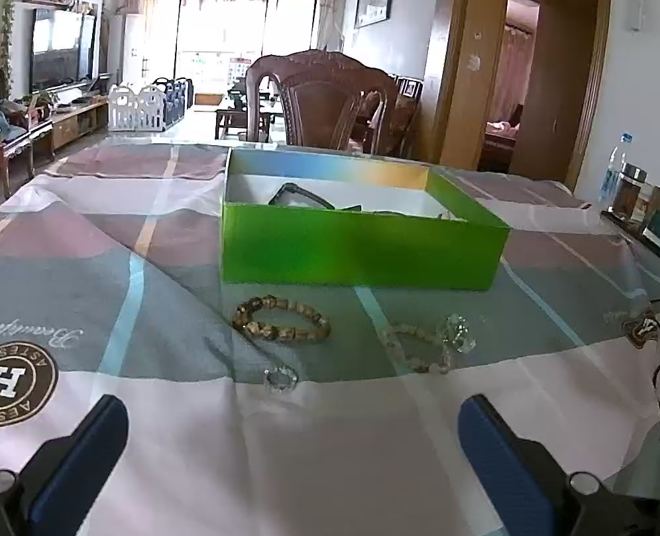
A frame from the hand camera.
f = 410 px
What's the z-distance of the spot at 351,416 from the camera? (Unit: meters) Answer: 0.238 m.
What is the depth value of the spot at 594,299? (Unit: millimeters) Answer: 443 mm.
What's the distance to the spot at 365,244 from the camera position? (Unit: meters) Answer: 0.353 m.
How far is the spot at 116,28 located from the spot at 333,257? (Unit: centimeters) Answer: 621.1 cm.
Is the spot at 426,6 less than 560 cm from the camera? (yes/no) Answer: Yes.
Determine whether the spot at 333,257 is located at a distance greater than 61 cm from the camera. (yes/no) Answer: No.
